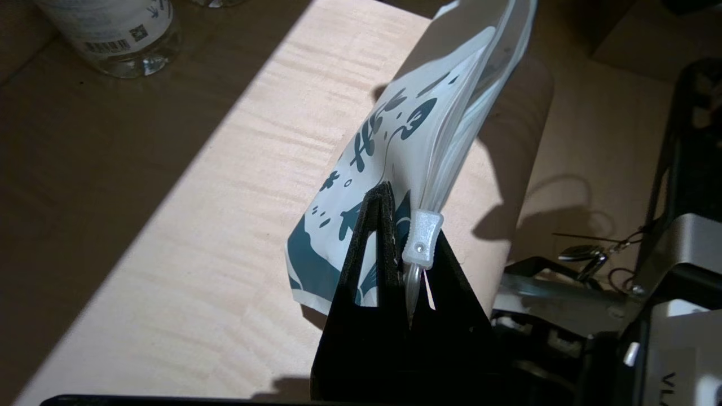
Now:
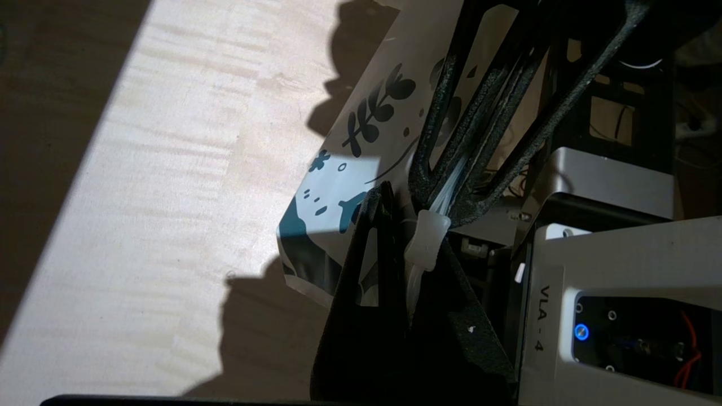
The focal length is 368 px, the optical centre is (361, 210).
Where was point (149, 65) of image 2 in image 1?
[280, 71]
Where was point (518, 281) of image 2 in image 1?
[628, 363]
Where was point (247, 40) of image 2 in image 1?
[365, 60]
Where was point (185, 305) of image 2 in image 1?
[265, 277]
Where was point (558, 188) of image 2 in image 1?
[684, 258]
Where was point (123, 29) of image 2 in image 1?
[266, 44]
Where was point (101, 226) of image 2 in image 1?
[210, 192]
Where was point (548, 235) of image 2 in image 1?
[671, 312]
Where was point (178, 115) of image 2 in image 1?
[295, 112]
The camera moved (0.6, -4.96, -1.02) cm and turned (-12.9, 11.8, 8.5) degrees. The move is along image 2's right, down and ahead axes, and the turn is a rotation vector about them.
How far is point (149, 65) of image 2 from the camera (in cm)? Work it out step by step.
Match in image 1: (280, 71)
Lens distortion: small
Corrected for the turn = (280, 71) rotated by (12.9, -11.8, -8.5) degrees = (148, -28)
Disparity in y = -28 − 65 = -93 px
Pixels from centre = -28 − 210 = -238 px
Depth = (focal length × move down − pixels from centre × move ahead) / disparity = (368 × (-4.96) − (-238) × (-1.02)) / (-93) = (-1825.28 − 242.76) / (-93) = -2068.04 / (-93) = 22.2 cm
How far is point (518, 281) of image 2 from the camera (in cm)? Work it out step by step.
Match in image 1: (628, 363)
Lens distortion: small
Corrected for the turn = (628, 363) rotated by (12.9, -11.8, -8.5) degrees = (527, 233)
Disparity in y = 233 − 281 = -48 px
Pixels from centre = 233 − 210 = 23 px
Depth = (focal length × move down − pixels from centre × move ahead) / disparity = (368 × (-4.96) − 23 × (-1.02)) / (-48) = (-1825.28 − (-23.46)) / (-48) = -1801.82 / (-48) = 37.5 cm
